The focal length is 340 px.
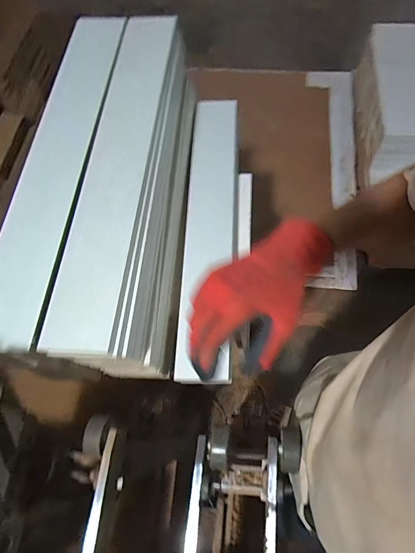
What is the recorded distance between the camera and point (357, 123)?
1586mm

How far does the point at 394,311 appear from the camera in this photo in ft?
4.185

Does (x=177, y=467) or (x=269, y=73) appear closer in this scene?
(x=177, y=467)

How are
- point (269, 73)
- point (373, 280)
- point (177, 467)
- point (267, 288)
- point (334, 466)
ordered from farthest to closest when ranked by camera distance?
point (269, 73) → point (373, 280) → point (177, 467) → point (334, 466) → point (267, 288)

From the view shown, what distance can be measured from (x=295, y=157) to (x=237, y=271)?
4.421ft

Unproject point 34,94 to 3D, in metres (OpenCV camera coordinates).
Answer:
(-0.667, -0.716, 1.519)

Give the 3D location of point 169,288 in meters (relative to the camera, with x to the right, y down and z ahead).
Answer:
(-0.053, 0.021, 0.555)

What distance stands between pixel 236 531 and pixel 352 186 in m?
1.348

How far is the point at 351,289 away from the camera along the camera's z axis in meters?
1.321

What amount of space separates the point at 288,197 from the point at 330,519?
1441 mm

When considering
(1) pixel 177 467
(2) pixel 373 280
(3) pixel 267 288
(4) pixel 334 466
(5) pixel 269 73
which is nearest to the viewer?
(3) pixel 267 288

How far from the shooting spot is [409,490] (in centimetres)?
23.4

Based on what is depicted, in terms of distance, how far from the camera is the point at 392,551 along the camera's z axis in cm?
24.4

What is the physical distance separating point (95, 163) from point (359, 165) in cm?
139.7

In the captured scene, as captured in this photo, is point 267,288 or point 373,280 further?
point 373,280

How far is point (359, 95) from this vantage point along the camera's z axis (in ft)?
5.008

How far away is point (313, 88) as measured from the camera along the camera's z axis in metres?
1.819

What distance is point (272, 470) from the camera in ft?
1.390

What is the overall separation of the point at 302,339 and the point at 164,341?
3.309ft

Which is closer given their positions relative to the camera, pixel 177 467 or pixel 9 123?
pixel 177 467

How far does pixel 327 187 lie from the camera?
1626 mm

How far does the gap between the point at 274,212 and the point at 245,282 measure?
1.367 metres

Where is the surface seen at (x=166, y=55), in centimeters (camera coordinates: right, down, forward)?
(-5.4, -33.2, 55.9)
